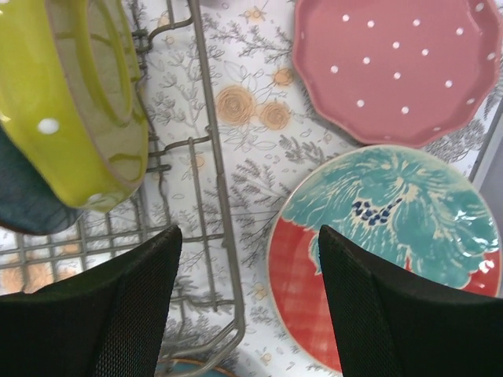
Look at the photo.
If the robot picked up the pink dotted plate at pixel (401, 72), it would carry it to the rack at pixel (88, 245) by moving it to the left in the frame.
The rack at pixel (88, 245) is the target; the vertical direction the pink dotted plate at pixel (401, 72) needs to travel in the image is down.
